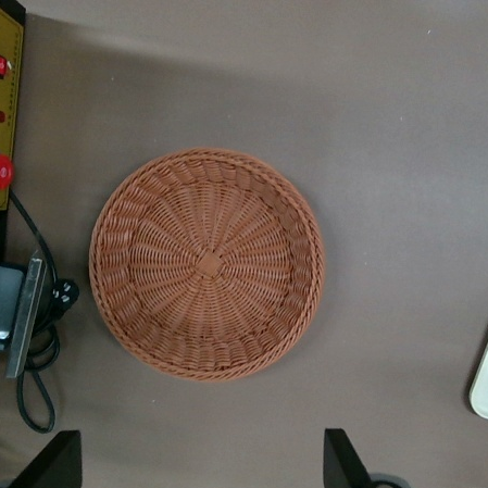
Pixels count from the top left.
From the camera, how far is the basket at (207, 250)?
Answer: 55 centimeters
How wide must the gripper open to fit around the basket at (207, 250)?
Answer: 29 centimeters
